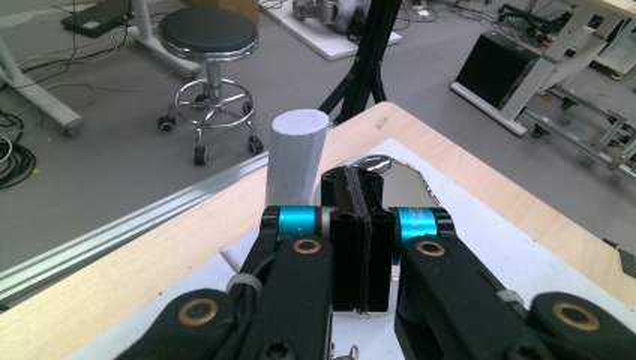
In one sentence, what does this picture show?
It shows a black and blue gripper working above a wooden tabletop in a cluttered lab or workshop.
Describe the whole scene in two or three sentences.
A black robotic gripper with bright blue cylindrical parts reaches over a light wooden table with a white sheet on it, where a pale upright cylinder stands. Beyond the table is a grey-floored workspace with a round wheeled stool, table legs, loose cables and other equipment.
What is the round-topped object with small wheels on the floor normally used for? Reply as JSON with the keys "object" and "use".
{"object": "stool", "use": "sitting on"}
Straight-line distance, the point at pixel [297, 161] to the spot at [219, 213]?
31.1 centimetres or so.
I need to know which is nearer the camera, the spot at [215, 101] or the point at pixel [297, 161].
It's the point at pixel [297, 161].
